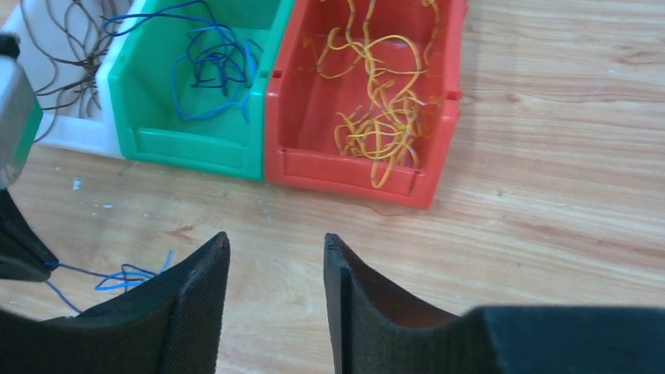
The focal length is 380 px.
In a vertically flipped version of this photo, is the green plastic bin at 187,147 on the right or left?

left

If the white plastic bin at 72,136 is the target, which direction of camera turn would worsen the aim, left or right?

right

